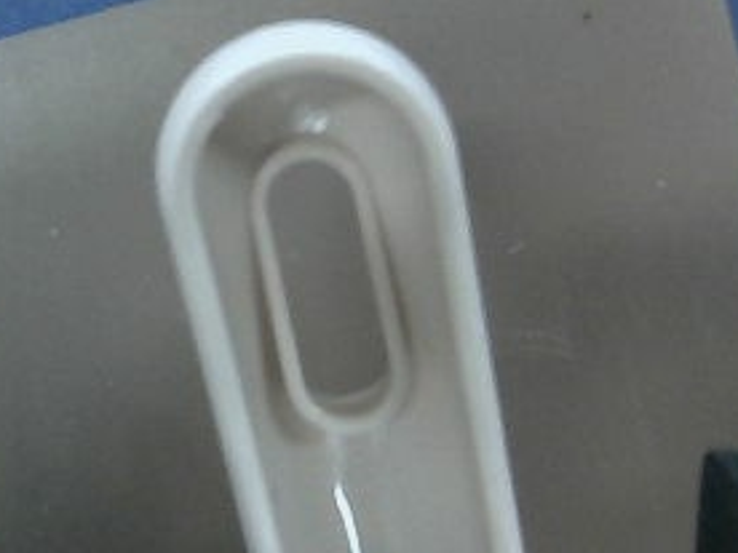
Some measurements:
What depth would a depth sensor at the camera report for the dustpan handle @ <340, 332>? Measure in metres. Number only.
0.227
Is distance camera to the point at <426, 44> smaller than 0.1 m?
no
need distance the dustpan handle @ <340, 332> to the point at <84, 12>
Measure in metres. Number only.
0.074
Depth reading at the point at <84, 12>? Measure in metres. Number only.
0.218
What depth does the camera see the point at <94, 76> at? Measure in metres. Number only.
0.219
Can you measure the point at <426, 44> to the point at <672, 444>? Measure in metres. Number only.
0.084
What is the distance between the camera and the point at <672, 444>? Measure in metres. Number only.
0.233
